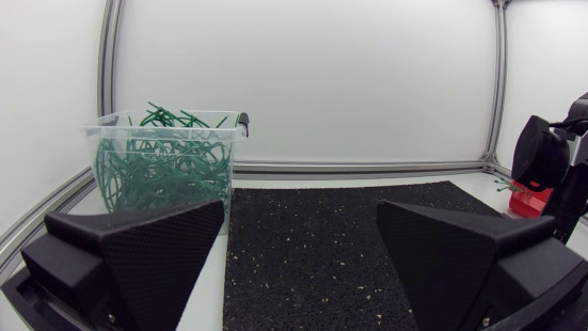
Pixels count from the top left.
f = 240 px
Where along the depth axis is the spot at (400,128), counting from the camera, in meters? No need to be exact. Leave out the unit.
0.68
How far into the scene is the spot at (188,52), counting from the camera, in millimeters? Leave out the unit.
512
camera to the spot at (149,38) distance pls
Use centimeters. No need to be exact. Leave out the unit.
48
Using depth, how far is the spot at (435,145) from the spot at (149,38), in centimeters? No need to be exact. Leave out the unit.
93
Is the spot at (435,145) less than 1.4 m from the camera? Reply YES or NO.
YES
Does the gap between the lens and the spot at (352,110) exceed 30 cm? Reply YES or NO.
YES
